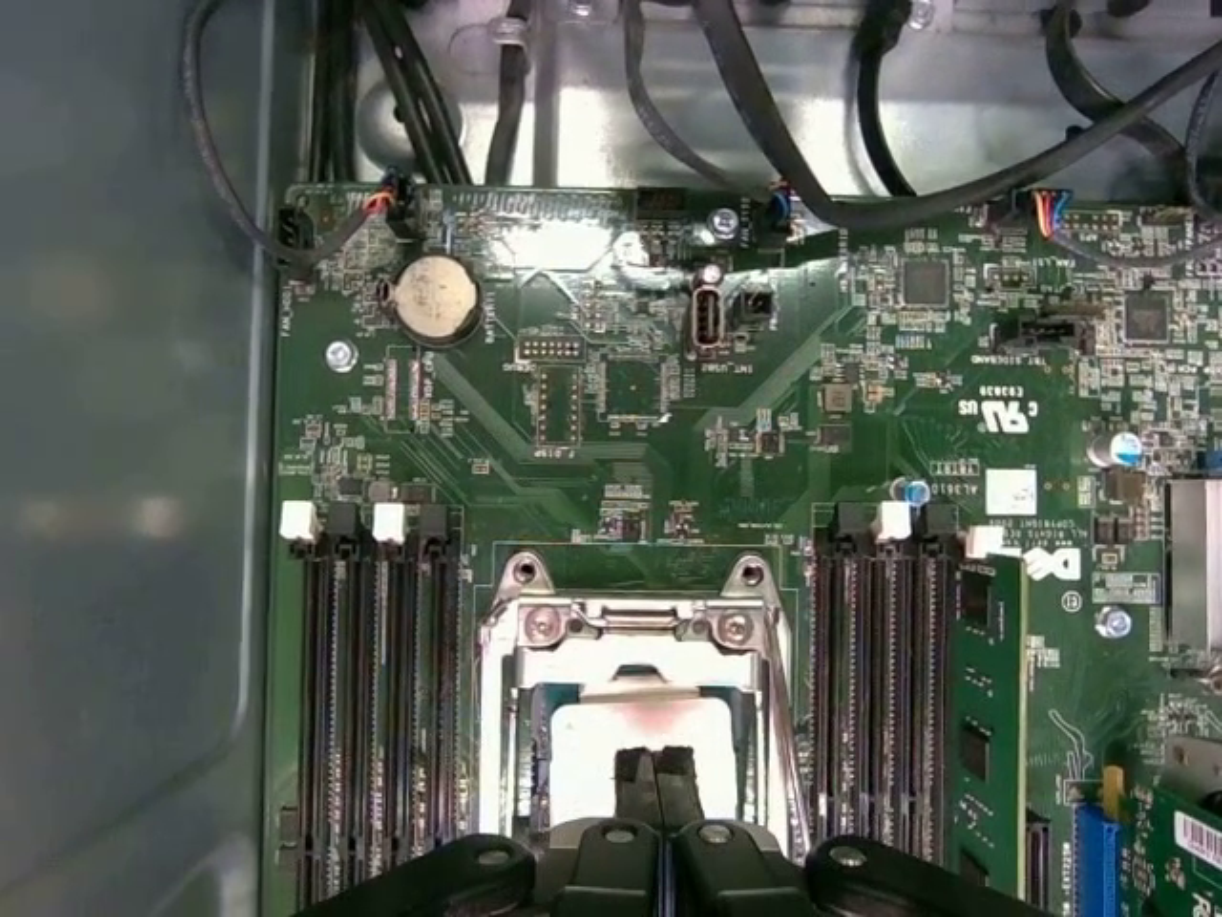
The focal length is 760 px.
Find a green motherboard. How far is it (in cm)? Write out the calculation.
Location: (642, 386)
Edge pixels: (273, 552), (1167, 552)
Apparent span = 1167 - 273 = 894 px
Real span ≈ 22.6 cm
Distance from the camera = focal length · real span / apparent span = 760 · 22.6 / 894 = 19.2 cm
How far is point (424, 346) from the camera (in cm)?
18.9
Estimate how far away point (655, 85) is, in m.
0.207
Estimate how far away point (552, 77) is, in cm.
20.7
